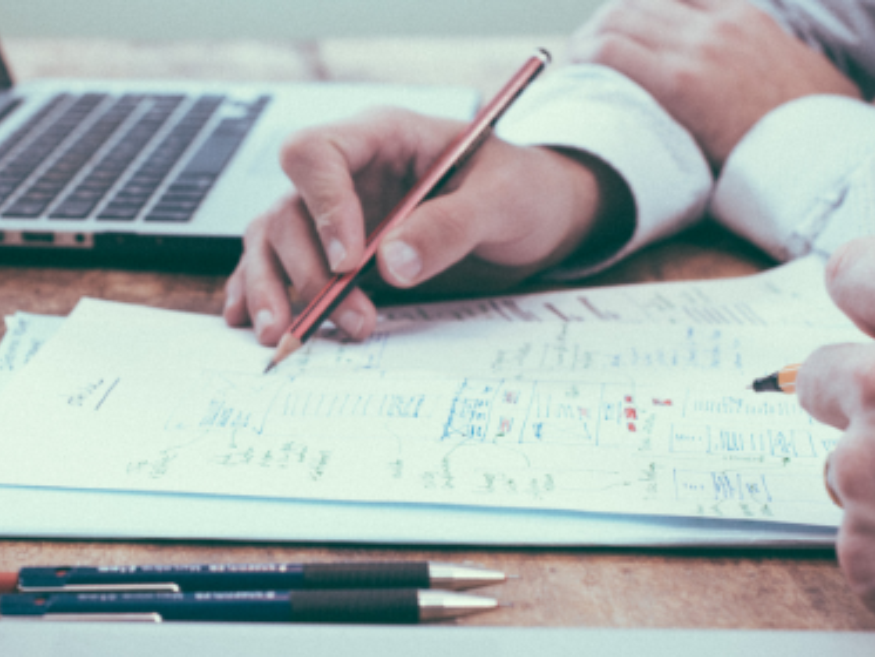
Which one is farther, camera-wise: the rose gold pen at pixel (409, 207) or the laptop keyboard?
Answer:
The laptop keyboard.
